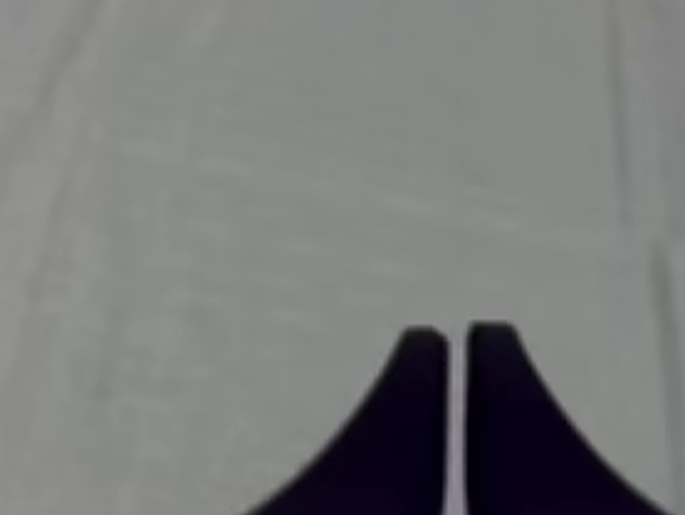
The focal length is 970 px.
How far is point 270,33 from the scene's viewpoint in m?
0.384

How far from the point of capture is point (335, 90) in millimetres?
370

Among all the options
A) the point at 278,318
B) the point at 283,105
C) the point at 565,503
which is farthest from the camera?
the point at 283,105

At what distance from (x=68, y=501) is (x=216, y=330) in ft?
0.238

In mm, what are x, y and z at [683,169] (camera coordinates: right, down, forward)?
(136, -34, 366)

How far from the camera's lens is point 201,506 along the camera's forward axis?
0.265m

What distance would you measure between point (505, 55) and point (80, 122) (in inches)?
6.93

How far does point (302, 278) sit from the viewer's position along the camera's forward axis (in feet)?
1.034

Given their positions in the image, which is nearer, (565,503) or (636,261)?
(565,503)

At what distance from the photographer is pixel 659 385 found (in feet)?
1.010

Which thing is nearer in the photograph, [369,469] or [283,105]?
[369,469]

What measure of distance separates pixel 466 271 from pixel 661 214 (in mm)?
85

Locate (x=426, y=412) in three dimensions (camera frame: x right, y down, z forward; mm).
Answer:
(8, 15, 90)

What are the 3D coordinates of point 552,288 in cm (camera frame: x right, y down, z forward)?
(7.2, 1.1, 32.5)

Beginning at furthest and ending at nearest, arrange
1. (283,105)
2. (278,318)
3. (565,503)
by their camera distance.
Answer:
(283,105)
(278,318)
(565,503)

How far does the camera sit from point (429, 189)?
13.61 inches

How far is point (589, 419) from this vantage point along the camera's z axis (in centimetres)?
29.7

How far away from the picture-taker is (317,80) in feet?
1.219

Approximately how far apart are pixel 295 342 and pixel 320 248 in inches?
1.51

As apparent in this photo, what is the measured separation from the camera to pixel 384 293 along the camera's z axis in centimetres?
31.5

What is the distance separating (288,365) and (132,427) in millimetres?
52

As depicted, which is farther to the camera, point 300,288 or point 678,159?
point 678,159

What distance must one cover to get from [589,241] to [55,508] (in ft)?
0.673
